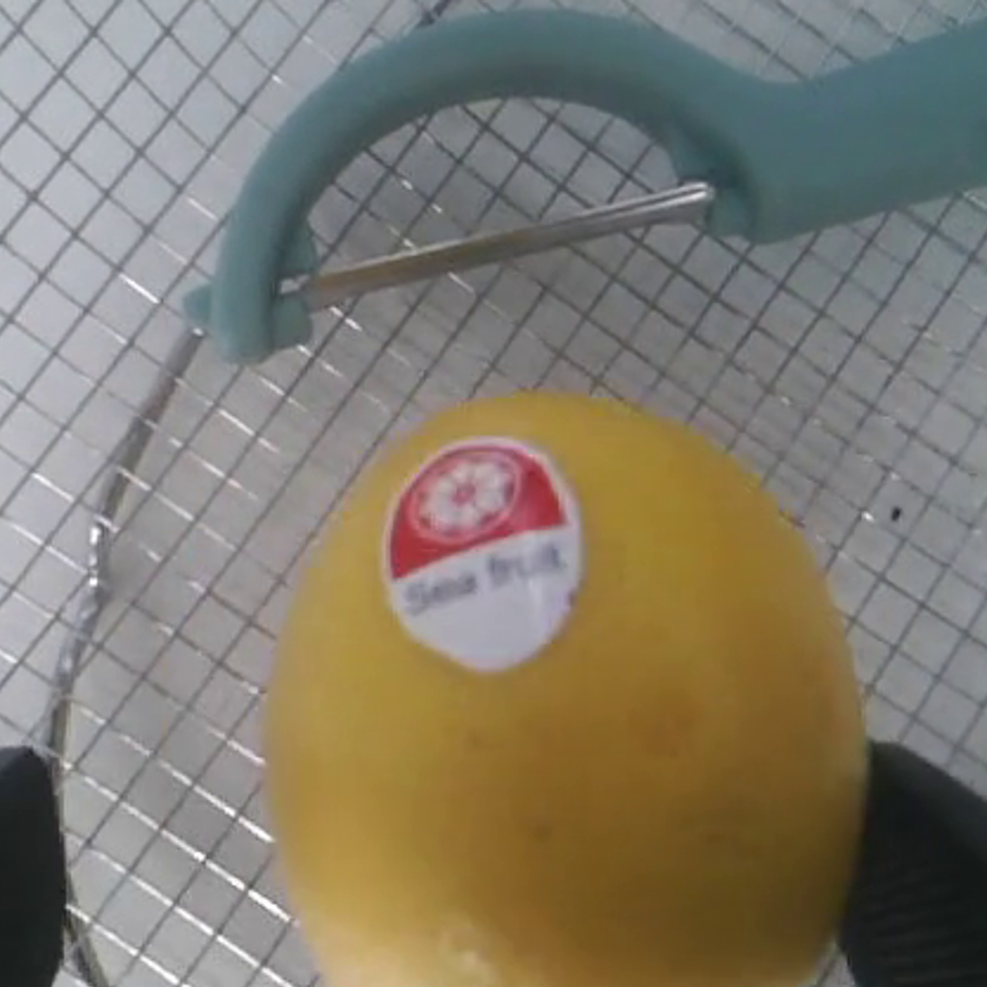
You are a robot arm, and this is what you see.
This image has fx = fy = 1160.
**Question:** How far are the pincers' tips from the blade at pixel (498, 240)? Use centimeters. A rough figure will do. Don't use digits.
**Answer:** Seven centimetres

